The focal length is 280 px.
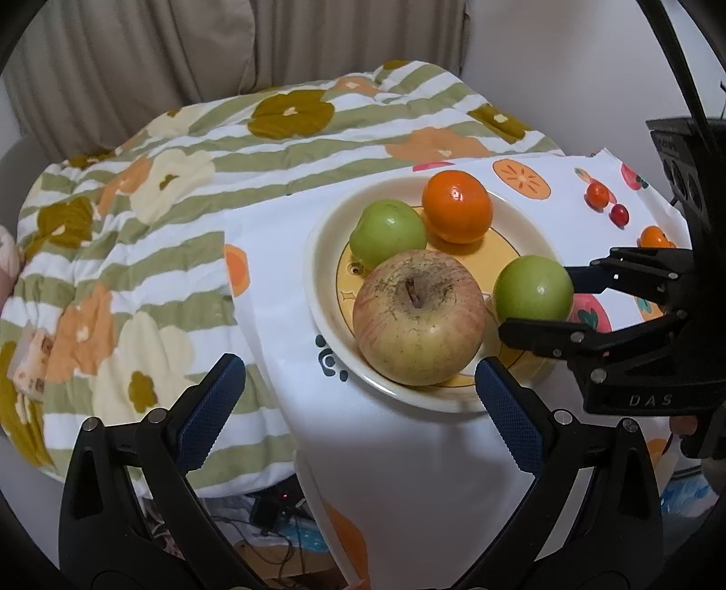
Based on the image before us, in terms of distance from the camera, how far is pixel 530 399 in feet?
0.243

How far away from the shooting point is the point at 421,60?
42.20 inches

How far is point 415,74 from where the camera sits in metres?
0.860

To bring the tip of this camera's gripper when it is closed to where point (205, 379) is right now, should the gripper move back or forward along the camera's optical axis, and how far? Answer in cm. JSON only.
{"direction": "back", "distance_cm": 4.6}

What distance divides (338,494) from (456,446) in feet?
0.252

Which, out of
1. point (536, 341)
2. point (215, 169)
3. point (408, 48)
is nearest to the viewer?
point (536, 341)

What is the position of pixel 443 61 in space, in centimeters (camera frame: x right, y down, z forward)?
(42.7, -111.7, 107.7)

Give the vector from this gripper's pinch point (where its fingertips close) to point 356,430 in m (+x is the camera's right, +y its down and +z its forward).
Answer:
(-0.002, 0.056, 0.019)

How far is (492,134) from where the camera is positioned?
2.290ft

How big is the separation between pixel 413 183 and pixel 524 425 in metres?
0.215

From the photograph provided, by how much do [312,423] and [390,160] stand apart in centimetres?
57.6

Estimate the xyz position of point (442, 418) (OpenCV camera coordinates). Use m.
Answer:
(0.051, 0.087, 0.154)

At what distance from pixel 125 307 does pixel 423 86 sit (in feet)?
3.760

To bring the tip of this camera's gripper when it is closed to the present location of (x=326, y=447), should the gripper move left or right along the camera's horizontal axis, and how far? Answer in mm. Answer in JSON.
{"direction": "left", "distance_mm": 20}

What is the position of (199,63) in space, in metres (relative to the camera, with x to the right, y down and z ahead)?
(-0.587, -0.784, 0.662)

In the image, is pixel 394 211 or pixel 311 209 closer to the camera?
pixel 394 211

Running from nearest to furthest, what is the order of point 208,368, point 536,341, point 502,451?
point 536,341 → point 502,451 → point 208,368

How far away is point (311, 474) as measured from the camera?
0.129 m

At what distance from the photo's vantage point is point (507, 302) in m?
0.147

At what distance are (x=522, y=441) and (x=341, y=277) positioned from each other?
161 mm

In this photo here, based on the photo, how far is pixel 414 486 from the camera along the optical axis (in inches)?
5.12

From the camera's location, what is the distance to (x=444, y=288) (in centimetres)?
13.1

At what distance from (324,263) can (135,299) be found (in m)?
0.469

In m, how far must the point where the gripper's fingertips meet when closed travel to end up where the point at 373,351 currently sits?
0.006

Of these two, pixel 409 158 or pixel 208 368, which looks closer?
pixel 208 368

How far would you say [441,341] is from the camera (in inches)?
4.75
